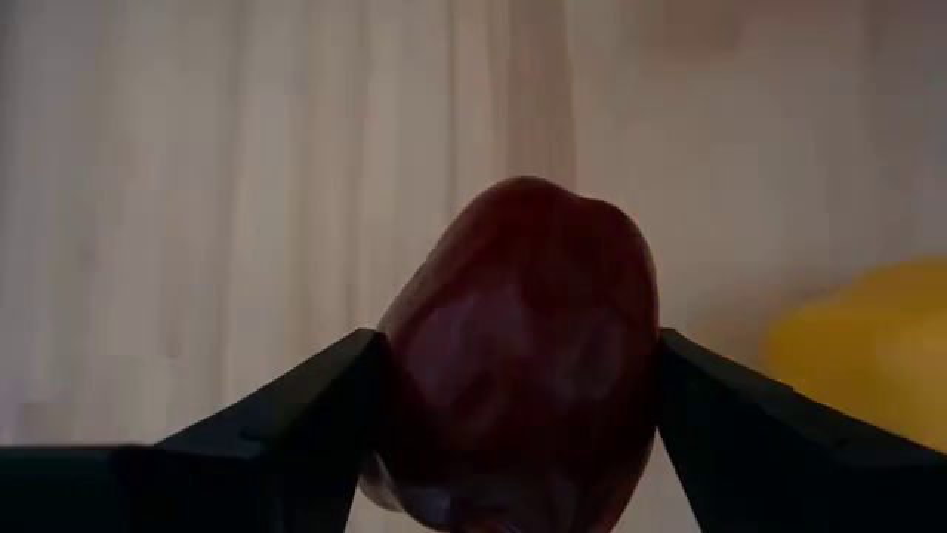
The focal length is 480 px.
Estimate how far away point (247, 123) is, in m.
0.20
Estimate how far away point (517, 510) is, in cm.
8.4
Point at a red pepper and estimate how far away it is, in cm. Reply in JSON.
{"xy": [521, 319], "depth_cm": 8.4}
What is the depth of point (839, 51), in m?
0.18
